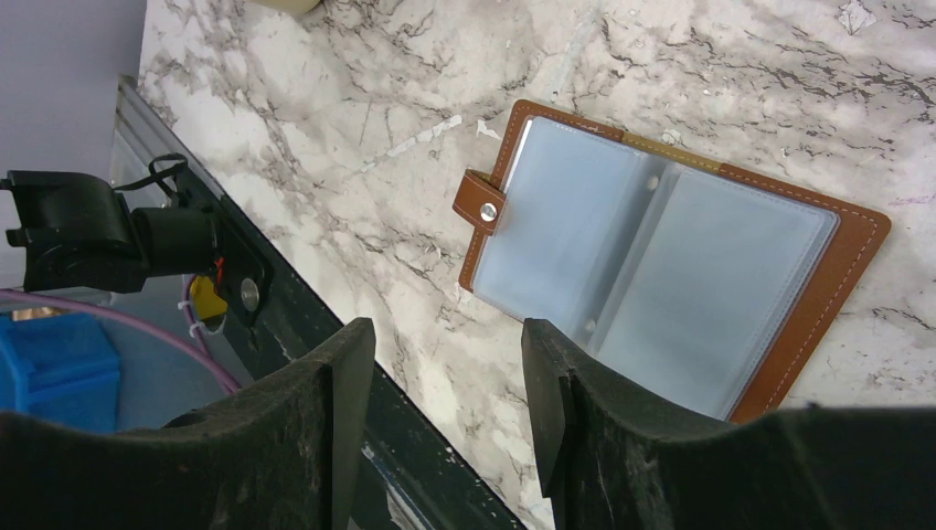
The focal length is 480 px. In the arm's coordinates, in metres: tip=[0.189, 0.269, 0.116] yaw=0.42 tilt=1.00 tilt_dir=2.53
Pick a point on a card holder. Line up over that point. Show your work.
Card holder: at (687, 262)
Spot straight below the gripper: (580, 296)
Error right in the picture ~ 0.046 m
Error up in the picture ~ 0.017 m
Picture right, in the arm's axes = (cos(yaw), sin(yaw)) = (cos(0.42), sin(0.42)) = (0.913, 0.408)
Picture up, in the arm's axes = (-sin(yaw), cos(yaw)) = (-0.408, 0.913)
Move = error right * picture right + error up * picture up = 0.046 * (0.913, 0.408) + 0.017 * (-0.408, 0.913) = (0.035, 0.034) m
Goal = tip + move = (0.189, 0.269) + (0.035, 0.034) = (0.224, 0.303) m
Distance to move = sqrt(0.035**2 + 0.034**2) = 0.049 m
Already lined up (within 0.02 m)? 0.049 >= 0.02, so no
